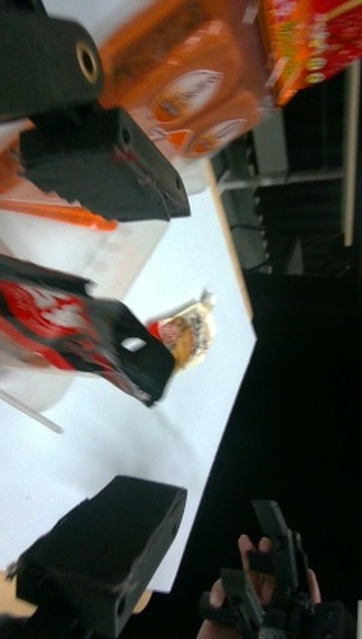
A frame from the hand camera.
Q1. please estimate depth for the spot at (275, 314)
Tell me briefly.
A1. Approximately 1.645 meters.

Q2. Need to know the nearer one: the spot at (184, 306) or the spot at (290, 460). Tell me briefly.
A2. Should be the spot at (184, 306).

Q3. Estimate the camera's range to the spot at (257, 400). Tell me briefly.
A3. Around 1.347 meters.

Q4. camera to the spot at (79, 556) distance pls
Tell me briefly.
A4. About 0.071 meters.

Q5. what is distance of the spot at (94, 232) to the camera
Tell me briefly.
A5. Maybe 0.303 meters.

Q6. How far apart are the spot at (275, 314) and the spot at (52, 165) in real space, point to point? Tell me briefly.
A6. roughly 1.657 meters

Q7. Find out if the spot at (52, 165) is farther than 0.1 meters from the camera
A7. No.

